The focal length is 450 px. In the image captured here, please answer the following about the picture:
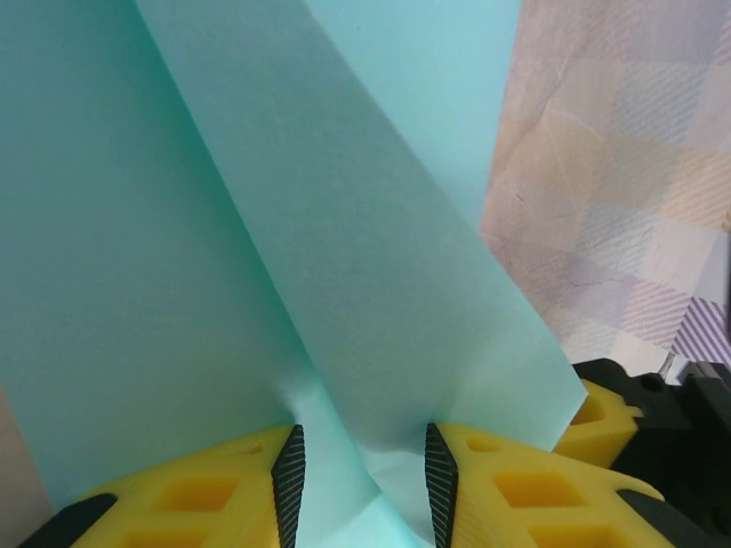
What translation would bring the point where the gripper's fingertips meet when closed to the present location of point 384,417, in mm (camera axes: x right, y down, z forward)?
(4, -6, -2)

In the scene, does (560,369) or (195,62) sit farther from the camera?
(560,369)

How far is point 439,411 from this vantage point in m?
0.093

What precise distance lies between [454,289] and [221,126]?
0.048 m

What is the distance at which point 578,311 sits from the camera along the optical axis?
0.679 feet

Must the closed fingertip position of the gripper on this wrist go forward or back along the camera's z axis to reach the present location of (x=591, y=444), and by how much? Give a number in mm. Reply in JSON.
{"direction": "forward", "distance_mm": 27}

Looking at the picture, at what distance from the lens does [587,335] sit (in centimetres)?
23.4

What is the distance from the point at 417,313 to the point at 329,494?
2.31 inches

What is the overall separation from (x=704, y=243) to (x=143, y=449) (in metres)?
0.516

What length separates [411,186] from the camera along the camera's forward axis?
0.235ft

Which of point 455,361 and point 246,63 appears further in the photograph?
point 455,361

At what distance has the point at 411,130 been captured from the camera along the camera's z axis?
8.5cm

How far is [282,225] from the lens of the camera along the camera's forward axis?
0.066 metres

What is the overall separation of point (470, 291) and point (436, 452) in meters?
0.030

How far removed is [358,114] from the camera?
64 millimetres

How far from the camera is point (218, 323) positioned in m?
0.070

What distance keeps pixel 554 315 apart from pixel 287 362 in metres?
0.138

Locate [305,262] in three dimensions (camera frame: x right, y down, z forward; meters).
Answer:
(-0.008, -0.002, 0.070)

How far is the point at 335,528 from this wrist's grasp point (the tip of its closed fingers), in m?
0.042

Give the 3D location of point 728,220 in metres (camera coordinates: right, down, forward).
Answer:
(0.426, -0.063, 0.512)

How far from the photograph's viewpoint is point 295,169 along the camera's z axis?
0.207ft

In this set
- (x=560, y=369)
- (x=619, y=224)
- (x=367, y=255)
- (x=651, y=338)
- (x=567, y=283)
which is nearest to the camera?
(x=367, y=255)

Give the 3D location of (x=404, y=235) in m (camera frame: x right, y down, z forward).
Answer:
(0.008, -0.007, 0.074)

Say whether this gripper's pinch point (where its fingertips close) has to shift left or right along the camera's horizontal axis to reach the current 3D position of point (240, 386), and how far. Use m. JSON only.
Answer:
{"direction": "left", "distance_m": 0.021}

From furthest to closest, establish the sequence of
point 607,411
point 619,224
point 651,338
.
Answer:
1. point 651,338
2. point 619,224
3. point 607,411

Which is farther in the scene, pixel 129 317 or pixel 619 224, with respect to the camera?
pixel 619 224

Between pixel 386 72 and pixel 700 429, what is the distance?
128mm
